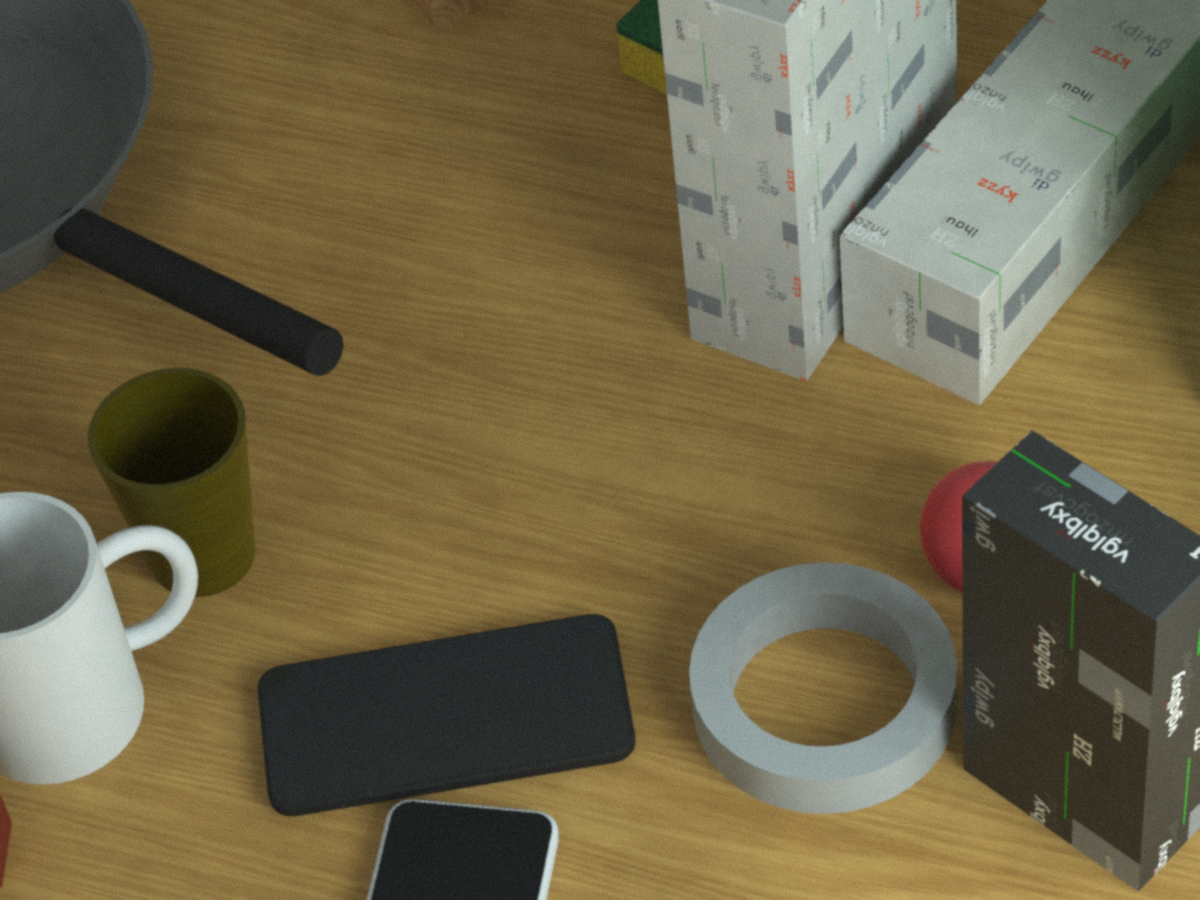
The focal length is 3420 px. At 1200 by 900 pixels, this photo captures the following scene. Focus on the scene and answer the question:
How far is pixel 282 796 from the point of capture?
1.384m

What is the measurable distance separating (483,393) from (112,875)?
0.932 feet

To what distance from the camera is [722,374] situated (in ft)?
4.976

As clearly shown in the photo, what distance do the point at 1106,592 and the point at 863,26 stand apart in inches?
12.57

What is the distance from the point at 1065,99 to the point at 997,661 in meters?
0.321

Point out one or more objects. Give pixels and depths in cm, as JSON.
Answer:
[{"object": "phone", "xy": [444, 715], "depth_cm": 140.2}]

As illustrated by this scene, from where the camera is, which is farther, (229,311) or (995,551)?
(229,311)

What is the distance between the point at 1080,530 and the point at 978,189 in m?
0.293

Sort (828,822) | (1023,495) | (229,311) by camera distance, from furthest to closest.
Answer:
1. (229,311)
2. (828,822)
3. (1023,495)

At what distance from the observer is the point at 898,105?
1492 mm

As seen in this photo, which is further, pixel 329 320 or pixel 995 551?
pixel 329 320

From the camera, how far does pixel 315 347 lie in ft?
4.766

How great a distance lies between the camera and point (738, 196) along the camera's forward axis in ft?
4.716

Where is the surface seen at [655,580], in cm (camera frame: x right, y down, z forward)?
(2.4, 5.5, 144.7)

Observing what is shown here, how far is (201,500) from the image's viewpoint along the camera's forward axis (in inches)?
55.25

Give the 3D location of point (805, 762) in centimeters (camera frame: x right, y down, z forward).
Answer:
(8.1, 12.4, 135.4)

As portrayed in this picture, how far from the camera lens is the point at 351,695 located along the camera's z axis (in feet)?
4.635

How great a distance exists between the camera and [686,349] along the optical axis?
60.15 inches
